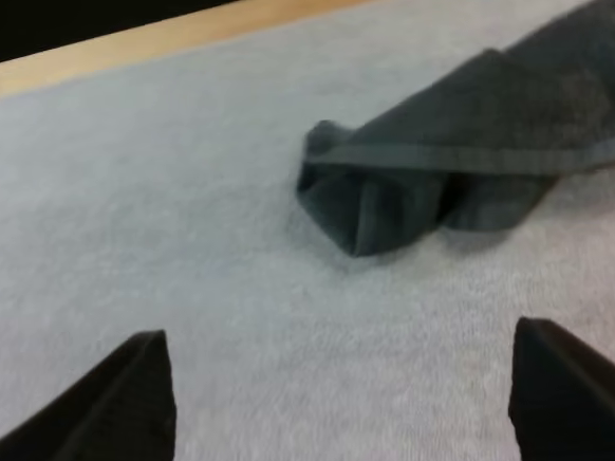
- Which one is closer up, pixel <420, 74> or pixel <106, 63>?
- Pixel <420, 74> is nearer the lens.
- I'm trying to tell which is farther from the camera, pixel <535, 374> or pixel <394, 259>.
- Pixel <394, 259> lies farther out.
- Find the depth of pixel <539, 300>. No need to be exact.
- 35 cm or so.
